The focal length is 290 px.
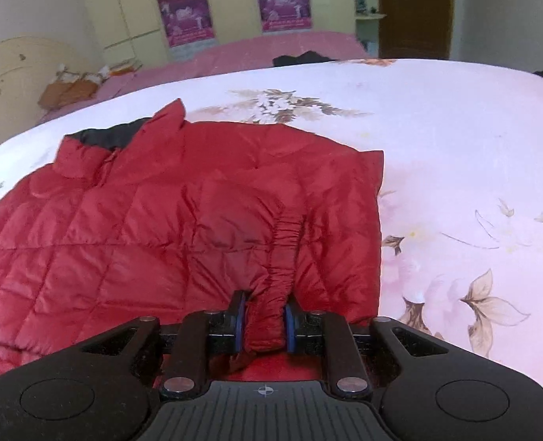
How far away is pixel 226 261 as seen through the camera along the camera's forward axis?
0.148 metres

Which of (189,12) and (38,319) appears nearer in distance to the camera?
(38,319)

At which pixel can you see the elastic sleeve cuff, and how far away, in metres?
[281,255], 0.145 metres

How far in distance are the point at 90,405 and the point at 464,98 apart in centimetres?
46.7

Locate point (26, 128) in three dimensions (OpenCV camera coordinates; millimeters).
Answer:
(-1323, -513, 1124)

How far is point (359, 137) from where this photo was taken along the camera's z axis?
275 millimetres

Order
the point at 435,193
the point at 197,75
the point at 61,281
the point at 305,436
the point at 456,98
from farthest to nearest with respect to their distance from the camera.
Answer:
the point at 197,75
the point at 456,98
the point at 435,193
the point at 61,281
the point at 305,436

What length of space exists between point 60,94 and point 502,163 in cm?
192.2

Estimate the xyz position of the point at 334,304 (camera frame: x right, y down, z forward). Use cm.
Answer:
(2.9, 3.8, 12.9)

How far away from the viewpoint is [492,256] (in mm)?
164

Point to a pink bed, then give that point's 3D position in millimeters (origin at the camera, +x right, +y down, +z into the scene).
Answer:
(266,47), at (-25, -925, 1384)

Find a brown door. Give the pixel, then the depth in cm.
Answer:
(415, 3), 192.1 cm

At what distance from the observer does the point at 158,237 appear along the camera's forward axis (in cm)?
19.3

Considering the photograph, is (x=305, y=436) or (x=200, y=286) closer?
(x=305, y=436)

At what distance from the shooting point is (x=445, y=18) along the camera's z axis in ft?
6.515

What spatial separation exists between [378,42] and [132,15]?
2.142 meters

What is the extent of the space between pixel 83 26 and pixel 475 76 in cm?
240.0

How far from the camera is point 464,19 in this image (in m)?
1.902

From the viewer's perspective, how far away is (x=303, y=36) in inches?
57.80

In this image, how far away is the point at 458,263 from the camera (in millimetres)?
167
